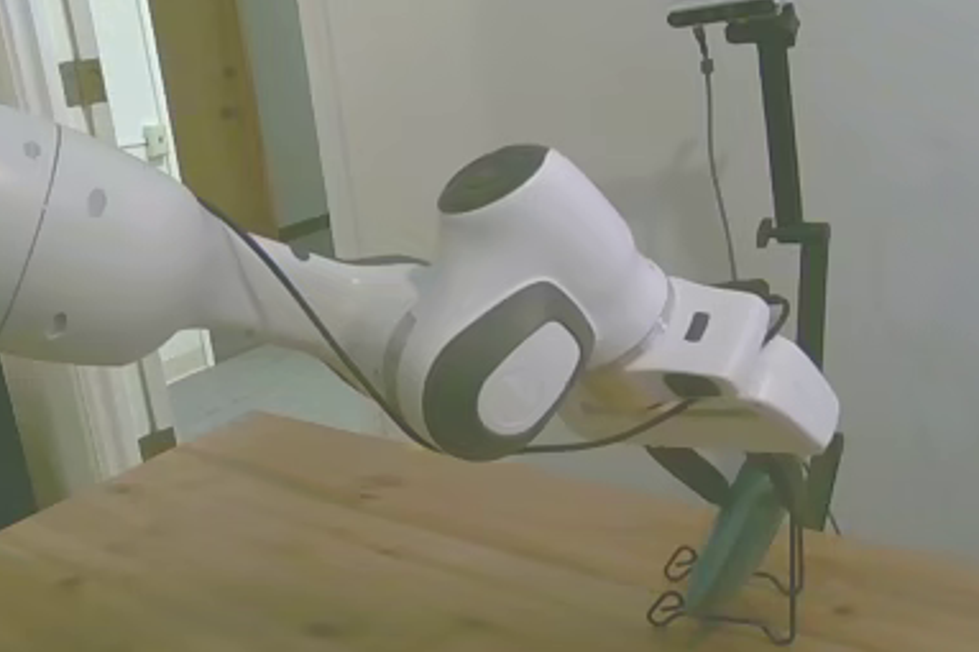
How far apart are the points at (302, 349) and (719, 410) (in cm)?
26.1
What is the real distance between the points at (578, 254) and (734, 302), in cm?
10.8
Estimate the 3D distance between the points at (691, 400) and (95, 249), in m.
0.360
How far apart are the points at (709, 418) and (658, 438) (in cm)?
6.1
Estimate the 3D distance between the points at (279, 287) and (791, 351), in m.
0.303
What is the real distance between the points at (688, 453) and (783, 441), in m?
0.121
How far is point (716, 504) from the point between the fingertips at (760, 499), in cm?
3.2
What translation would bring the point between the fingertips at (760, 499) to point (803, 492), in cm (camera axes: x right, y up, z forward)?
1.5, 1.3, -4.0
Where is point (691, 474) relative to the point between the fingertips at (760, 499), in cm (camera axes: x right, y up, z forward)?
-5.0, 1.9, -0.1
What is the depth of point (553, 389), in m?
0.550
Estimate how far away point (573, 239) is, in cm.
55.1
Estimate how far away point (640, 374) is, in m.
0.591
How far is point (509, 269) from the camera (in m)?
0.545
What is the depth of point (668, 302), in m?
0.596
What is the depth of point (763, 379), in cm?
57.7
